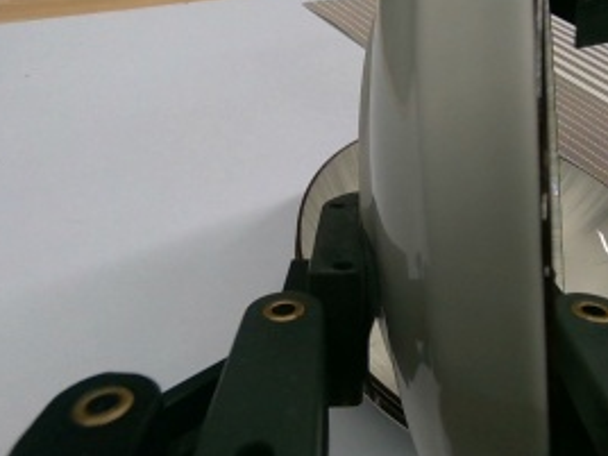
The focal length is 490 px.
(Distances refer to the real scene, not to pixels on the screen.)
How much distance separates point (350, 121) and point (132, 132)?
138 millimetres

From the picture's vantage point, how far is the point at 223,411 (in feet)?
0.190

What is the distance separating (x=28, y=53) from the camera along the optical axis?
0.348 meters

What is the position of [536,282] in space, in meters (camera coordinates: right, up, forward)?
(0.028, -0.007, 0.057)

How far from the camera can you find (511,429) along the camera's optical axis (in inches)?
2.44

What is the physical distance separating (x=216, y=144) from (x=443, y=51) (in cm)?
25.6

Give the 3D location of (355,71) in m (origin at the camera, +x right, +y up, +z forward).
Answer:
(0.041, 0.125, 0.386)

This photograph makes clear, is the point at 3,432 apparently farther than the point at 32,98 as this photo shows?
No

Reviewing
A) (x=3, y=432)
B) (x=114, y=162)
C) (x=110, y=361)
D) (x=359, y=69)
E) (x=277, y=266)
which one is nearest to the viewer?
(x=3, y=432)

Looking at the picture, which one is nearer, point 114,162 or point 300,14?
point 114,162

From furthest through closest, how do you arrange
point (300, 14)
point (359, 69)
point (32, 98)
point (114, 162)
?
point (300, 14) → point (359, 69) → point (32, 98) → point (114, 162)

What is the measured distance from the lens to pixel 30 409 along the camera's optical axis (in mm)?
185

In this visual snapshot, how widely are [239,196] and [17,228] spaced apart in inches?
4.04

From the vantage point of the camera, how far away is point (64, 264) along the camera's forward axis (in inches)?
9.07

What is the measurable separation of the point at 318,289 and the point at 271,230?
0.581 ft

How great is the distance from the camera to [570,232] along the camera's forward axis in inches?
10.03

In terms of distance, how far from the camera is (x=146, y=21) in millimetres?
402

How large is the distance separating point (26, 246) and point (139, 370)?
85mm

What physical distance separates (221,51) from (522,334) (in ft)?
1.209

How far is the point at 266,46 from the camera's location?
39.7cm

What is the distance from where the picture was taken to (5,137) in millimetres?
286

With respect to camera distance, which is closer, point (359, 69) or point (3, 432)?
point (3, 432)

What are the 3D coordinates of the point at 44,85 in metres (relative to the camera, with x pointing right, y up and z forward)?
(-0.161, 0.090, 0.324)
